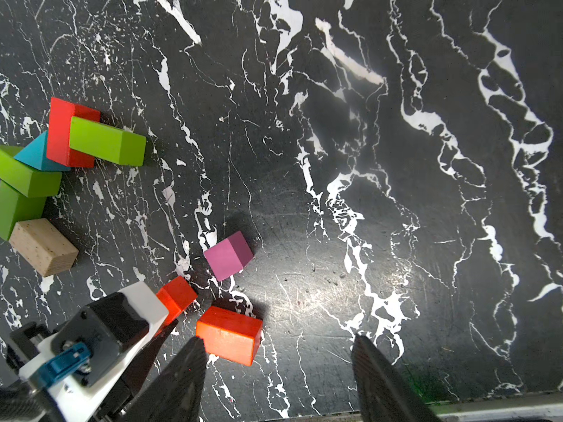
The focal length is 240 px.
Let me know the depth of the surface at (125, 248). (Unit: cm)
Approximately 27.2cm.
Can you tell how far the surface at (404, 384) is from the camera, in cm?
Approximately 6.9cm.
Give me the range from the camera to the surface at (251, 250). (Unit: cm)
Approximately 23.7cm.
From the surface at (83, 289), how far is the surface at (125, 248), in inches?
Approximately 3.4in.
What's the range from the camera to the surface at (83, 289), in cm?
Approximately 29.4cm.
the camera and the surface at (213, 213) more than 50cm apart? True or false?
False.
